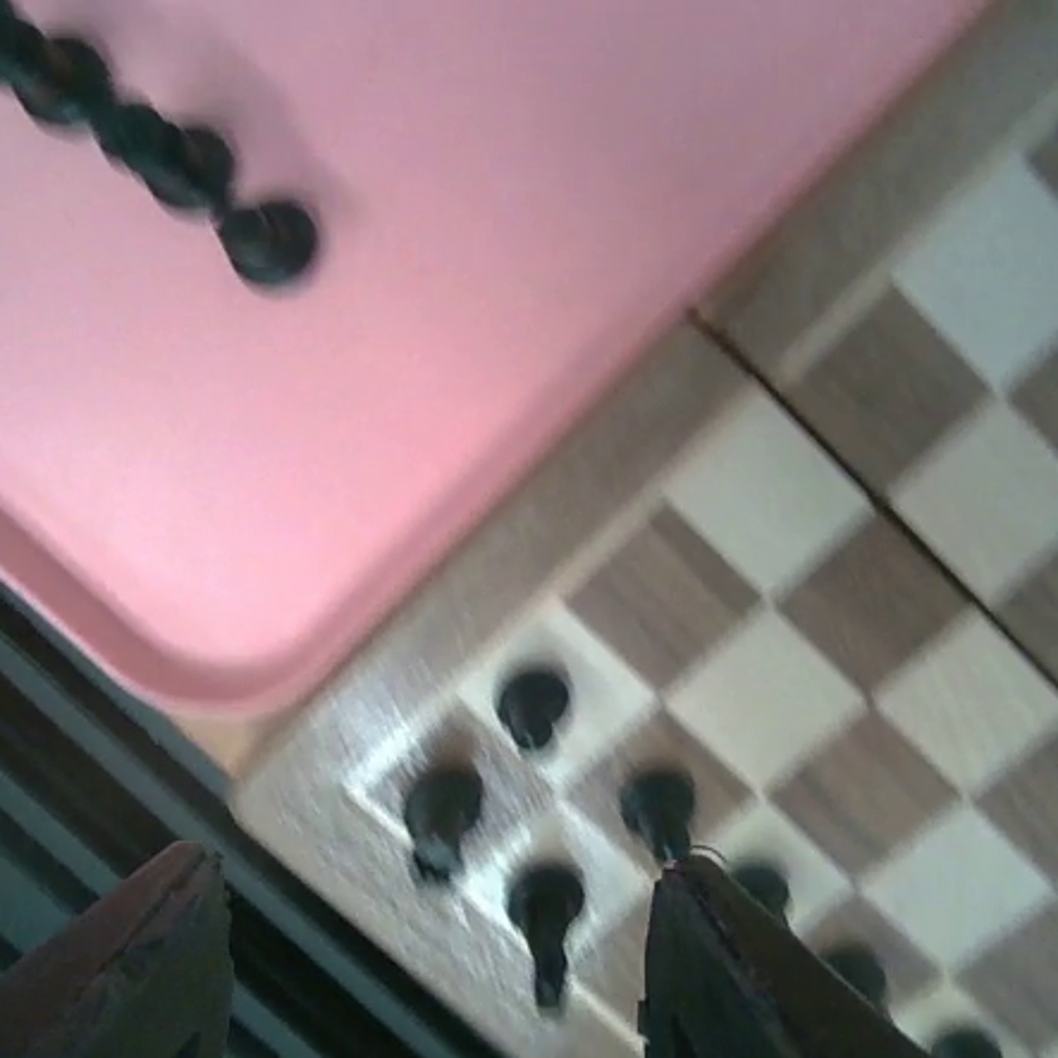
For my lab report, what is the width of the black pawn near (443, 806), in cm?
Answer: 1.6 centimeters
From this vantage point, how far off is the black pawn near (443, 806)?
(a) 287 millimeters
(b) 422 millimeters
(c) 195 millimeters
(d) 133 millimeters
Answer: (c) 195 millimeters
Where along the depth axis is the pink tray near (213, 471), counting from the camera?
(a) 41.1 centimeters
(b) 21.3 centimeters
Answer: (b) 21.3 centimeters
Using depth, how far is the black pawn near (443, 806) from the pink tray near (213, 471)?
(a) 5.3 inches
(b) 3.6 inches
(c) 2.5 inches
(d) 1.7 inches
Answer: (b) 3.6 inches
